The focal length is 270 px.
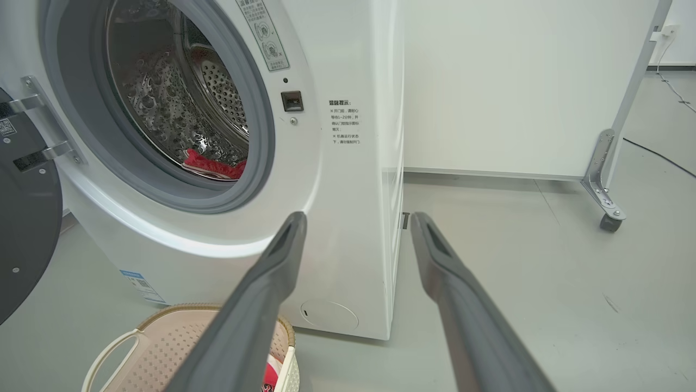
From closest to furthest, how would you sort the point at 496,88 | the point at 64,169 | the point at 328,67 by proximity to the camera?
the point at 328,67, the point at 64,169, the point at 496,88

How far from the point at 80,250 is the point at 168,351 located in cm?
65.4

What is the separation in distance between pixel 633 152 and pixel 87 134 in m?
1.61

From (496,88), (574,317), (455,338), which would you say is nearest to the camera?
(455,338)

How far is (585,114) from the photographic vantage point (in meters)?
0.68

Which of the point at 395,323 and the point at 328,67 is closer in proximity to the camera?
the point at 328,67

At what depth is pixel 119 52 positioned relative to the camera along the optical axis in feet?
1.28

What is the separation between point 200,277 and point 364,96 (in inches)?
17.20

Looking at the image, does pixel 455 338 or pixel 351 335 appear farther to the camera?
pixel 351 335

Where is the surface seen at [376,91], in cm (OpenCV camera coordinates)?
(2.7, -9.3, 23.9)

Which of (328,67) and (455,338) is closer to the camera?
(455,338)

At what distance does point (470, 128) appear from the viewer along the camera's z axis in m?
0.78

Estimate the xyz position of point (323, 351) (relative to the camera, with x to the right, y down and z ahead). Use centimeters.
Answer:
(-4.3, 29.1, 49.2)

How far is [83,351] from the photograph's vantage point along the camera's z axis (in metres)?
0.53

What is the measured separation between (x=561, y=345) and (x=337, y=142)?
556 mm

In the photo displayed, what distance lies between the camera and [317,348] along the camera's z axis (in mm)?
499

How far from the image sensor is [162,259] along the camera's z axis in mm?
471

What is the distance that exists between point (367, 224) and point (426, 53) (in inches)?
22.70

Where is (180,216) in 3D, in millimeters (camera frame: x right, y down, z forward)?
(-266, 36, 423)

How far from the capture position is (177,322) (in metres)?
0.45

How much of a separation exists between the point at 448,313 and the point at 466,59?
76.9 cm

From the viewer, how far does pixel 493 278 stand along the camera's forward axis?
0.60m

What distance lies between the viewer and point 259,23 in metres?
0.24
